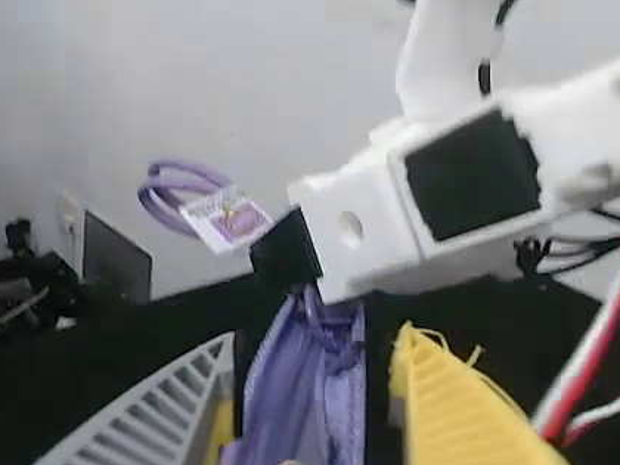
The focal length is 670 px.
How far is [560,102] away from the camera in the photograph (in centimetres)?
14.4

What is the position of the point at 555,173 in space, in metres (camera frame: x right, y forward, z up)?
(0.052, 0.145, 0.013)

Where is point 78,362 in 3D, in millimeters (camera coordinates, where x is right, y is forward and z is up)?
(-164, 480, -92)

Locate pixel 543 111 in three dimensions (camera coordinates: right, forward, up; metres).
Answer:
(0.050, 0.146, 0.026)

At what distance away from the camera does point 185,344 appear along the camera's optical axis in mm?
510

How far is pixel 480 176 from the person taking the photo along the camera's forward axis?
0.15m

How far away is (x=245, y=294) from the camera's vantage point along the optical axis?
1.881 feet

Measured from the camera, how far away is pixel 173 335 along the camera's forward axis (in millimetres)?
517

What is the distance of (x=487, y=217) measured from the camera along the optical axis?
155 millimetres

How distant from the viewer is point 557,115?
0.14 meters

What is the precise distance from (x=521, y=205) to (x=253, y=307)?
42.3 cm

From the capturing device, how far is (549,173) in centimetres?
14.6

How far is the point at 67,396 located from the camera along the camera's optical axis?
45.2 centimetres

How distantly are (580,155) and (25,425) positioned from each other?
0.39m

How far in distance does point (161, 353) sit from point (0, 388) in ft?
0.36
